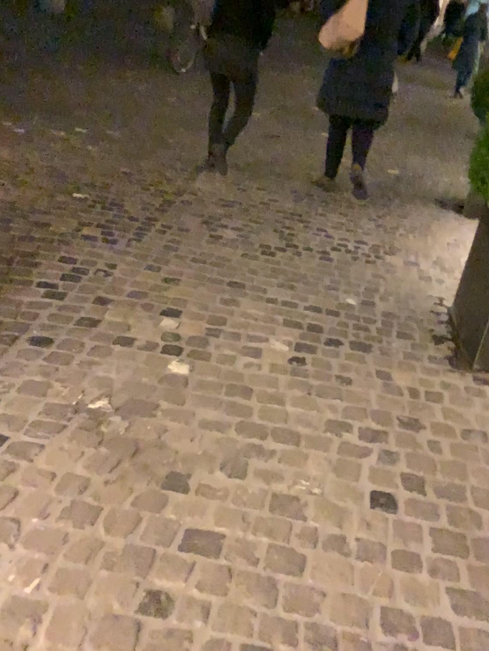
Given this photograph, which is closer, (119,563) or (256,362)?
(119,563)

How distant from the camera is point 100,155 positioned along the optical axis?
4.97m

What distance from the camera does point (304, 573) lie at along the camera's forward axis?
1.64m

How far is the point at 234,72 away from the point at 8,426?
11.4 ft

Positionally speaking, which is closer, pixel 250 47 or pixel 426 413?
pixel 426 413

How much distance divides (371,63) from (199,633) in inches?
158

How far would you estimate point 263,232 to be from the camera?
158 inches

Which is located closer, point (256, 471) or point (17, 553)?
point (17, 553)

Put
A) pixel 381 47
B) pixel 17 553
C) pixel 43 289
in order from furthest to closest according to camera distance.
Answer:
pixel 381 47 → pixel 43 289 → pixel 17 553

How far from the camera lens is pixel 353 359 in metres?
2.70

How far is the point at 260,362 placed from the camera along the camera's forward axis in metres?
2.57

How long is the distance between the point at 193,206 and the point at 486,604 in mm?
3152

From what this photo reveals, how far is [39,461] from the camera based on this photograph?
1.90m

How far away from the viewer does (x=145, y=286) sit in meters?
3.08

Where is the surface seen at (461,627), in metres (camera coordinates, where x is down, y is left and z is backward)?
(0.71, -0.51, -1.55)

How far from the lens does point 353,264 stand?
372 cm

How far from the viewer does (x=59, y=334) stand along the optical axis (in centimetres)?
256

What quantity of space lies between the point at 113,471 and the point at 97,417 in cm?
27

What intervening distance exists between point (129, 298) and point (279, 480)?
4.22 feet

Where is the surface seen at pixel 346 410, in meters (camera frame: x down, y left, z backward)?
(0.30, -0.36, -2.35)

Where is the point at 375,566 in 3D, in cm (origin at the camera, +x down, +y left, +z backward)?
(61, -33, -169)

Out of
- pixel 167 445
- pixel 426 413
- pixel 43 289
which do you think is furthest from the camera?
pixel 43 289

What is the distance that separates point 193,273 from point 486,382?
4.79 ft
